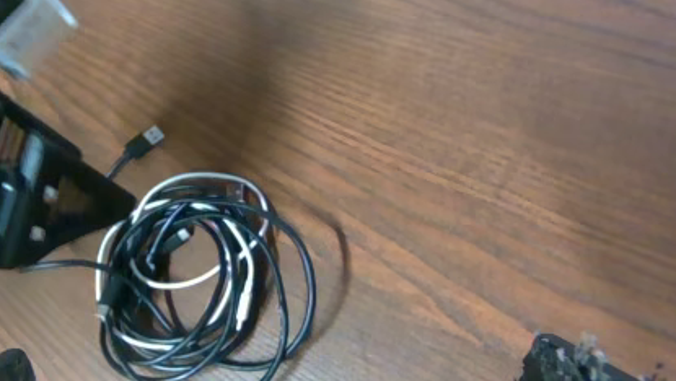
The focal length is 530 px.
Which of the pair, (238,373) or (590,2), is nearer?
(238,373)

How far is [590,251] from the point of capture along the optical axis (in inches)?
12.35

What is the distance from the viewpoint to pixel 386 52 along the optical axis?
387mm

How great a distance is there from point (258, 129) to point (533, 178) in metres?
0.187

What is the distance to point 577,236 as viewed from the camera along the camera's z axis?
1.042 ft

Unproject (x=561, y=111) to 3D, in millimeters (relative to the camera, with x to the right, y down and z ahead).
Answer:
(134, -48, 344)

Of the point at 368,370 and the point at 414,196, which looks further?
the point at 414,196

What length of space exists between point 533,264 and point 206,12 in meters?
0.320

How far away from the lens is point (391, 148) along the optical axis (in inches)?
14.20

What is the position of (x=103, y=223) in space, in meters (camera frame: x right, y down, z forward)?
(-0.132, 0.019, 0.283)

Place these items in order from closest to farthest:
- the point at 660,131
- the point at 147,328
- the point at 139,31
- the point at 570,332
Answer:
the point at 570,332
the point at 660,131
the point at 147,328
the point at 139,31

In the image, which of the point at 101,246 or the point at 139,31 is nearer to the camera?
the point at 101,246

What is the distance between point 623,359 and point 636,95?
0.501 feet

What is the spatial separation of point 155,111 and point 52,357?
207 mm

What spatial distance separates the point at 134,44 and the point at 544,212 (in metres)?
0.352

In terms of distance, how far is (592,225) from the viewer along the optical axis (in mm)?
318

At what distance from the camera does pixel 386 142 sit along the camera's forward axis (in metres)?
0.363

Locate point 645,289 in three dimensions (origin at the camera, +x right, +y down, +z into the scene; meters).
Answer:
(0.160, 0.052, 0.301)

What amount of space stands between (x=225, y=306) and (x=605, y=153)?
0.246 metres

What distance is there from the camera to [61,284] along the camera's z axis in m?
0.384

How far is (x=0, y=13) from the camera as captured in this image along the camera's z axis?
0.736 ft

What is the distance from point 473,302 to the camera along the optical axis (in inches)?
12.49

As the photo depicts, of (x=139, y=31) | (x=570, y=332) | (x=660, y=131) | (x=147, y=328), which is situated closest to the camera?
(x=570, y=332)
